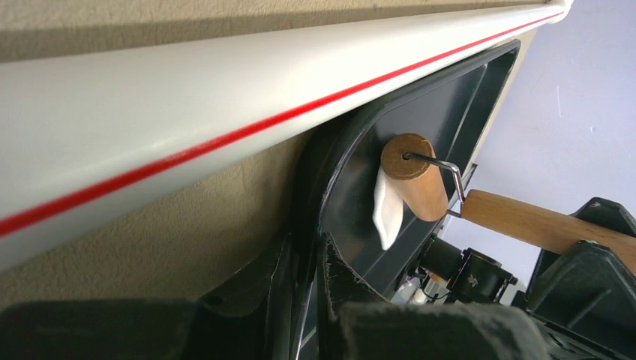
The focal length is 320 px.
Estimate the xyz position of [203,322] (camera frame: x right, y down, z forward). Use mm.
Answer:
(-13, 15, 35)

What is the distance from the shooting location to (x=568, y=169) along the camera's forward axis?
2.184 feet

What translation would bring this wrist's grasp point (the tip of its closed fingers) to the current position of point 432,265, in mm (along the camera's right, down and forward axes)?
(194, 117, 399)

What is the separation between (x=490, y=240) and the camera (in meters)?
0.838

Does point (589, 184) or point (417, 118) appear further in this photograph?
point (589, 184)

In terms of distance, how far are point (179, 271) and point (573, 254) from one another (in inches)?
7.59

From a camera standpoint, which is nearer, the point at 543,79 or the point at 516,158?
the point at 543,79

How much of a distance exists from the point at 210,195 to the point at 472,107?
0.318 meters

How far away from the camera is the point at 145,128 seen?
0.166 feet

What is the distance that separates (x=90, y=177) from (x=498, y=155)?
0.823 metres

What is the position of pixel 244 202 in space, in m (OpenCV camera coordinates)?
(-0.028, 0.007, 0.117)

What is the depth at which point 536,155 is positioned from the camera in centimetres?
69.1

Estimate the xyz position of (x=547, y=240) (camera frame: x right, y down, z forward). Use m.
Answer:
(0.128, 0.033, 0.183)

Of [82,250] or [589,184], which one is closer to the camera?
[82,250]

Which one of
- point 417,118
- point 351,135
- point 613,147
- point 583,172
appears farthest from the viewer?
point 583,172

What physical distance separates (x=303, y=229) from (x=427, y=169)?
9.0 centimetres

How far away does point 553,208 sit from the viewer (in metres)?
0.716

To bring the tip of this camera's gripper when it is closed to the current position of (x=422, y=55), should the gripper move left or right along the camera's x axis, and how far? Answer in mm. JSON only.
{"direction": "right", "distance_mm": 45}

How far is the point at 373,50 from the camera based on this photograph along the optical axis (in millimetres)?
96

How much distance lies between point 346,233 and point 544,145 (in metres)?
0.659

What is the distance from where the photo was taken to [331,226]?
0.596 feet

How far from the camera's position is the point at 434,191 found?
203 millimetres

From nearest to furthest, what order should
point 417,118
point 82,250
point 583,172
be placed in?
point 82,250 < point 417,118 < point 583,172

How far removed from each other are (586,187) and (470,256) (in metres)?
0.346

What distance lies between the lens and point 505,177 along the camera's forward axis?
0.751 m

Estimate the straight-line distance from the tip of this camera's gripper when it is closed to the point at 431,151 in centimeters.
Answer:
8.8

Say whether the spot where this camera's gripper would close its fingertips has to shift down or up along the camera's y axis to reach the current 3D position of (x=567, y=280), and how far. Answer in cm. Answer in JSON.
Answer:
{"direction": "down", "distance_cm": 3.4}
